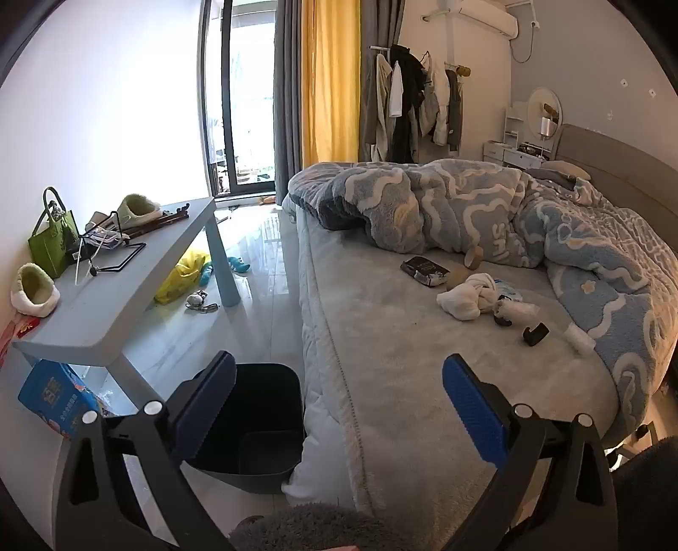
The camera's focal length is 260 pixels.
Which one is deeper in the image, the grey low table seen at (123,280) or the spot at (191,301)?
spot at (191,301)
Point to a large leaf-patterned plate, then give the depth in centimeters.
no large leaf-patterned plate visible
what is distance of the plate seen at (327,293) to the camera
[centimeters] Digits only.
no plate in this image
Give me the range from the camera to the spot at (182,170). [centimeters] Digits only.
156.6
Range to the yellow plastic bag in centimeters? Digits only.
107.7
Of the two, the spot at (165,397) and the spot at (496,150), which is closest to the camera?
spot at (165,397)
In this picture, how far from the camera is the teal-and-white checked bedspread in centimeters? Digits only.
not in view
